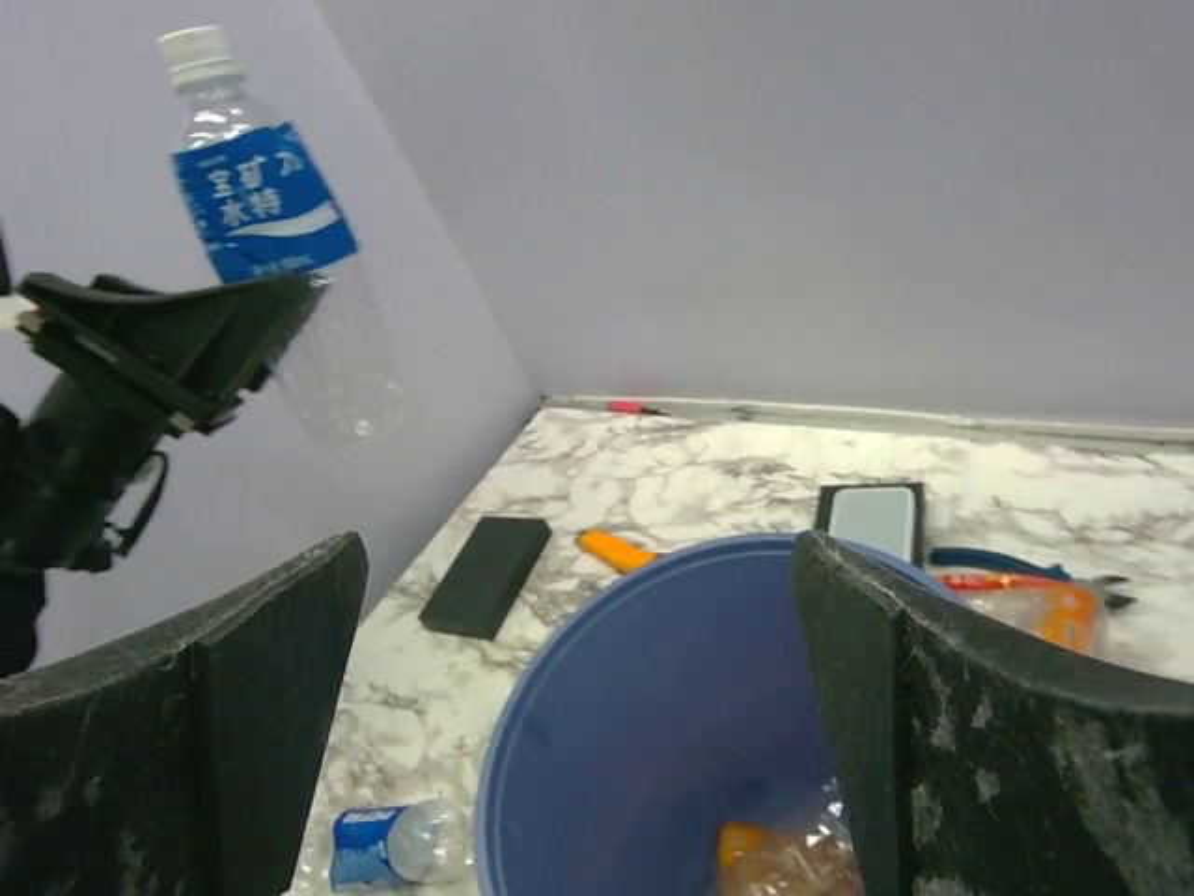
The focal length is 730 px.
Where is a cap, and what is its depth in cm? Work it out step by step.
Position in the image: (196, 51)
Edge pixels: (168, 61), (230, 49)
Apparent size = sqrt((230 - 168)^2 + (61 - 49)^2) = 63 px
Physical size: about 2.7 cm
Depth = focal length * physical size / apparent size = 730 * 2.7 / 63 = 31.3 cm
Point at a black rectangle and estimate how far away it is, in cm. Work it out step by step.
Position in the image: (478, 588)
Edge pixels: (451, 634), (522, 520)
Apparent size = sqrt((522 - 451)^2 + (634 - 520)^2) = 134 px
Physical size: about 15.9 cm
Depth = focal length * physical size / apparent size = 730 * 15.9 / 134 = 86.6 cm
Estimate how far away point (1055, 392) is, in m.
0.72
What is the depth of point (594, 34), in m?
0.71
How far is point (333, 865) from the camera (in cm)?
62.8
